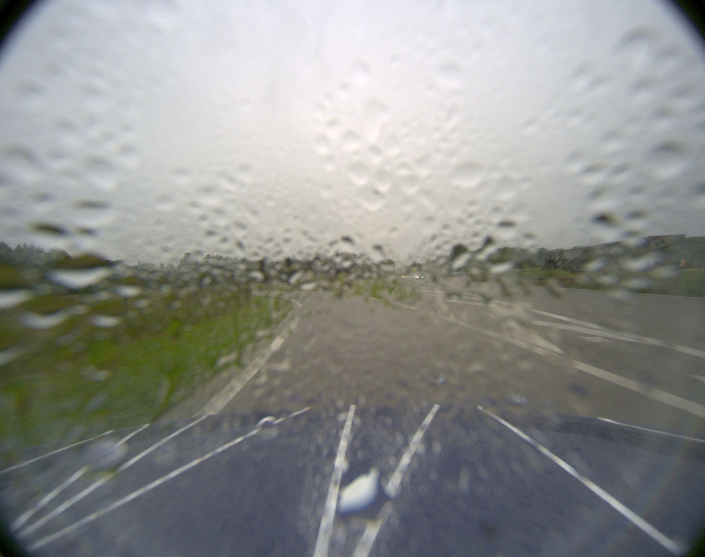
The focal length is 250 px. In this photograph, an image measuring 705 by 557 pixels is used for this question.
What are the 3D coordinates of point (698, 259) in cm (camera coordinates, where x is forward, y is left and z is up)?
(1858, -2587, 161)

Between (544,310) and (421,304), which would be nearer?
(544,310)

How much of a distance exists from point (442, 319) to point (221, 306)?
1076 cm

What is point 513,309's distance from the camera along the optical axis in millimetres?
9985

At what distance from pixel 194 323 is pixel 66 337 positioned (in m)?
3.65

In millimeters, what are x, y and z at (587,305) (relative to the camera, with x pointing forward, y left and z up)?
(10344, -9772, -1021)

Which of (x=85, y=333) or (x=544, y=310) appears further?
(x=544, y=310)

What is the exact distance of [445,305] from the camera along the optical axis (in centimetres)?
1268

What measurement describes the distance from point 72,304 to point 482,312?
197 ft

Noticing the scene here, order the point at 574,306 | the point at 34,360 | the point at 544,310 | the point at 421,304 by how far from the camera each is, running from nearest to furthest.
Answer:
the point at 34,360 < the point at 544,310 < the point at 574,306 < the point at 421,304

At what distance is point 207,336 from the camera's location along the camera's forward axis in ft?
27.5

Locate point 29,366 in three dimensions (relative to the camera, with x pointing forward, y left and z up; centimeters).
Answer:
(494, 648, -169)

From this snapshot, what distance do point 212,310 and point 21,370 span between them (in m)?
7.13

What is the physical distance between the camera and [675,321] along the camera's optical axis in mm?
6876

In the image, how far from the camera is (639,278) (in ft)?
46.8

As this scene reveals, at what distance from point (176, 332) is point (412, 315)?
347 inches

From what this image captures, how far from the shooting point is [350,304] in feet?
52.8

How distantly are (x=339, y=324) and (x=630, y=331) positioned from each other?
7.85 meters

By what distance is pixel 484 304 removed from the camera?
12.3m

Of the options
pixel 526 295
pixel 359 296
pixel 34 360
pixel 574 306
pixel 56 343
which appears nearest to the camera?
pixel 34 360

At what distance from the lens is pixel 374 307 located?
13301 millimetres

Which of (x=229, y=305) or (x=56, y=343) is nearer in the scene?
(x=56, y=343)

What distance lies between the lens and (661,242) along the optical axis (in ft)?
65.5
